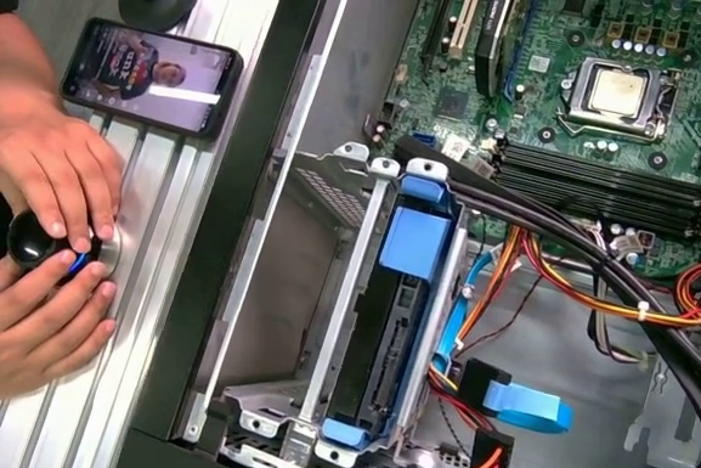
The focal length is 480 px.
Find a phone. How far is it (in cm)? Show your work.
Position in the image: (168, 82)
Endpoints: (139, 120), (163, 34)
Size in pixels = sqrt((163 - 139)**2 + (120 - 34)**2) = 89 px
Actual size ~ 8.0 cm
Distance = focal length * actual size / size in pixels = 480 * 8.0 / 89 = 43.1 cm
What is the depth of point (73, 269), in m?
0.378
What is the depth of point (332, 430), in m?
0.191
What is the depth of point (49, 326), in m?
0.362
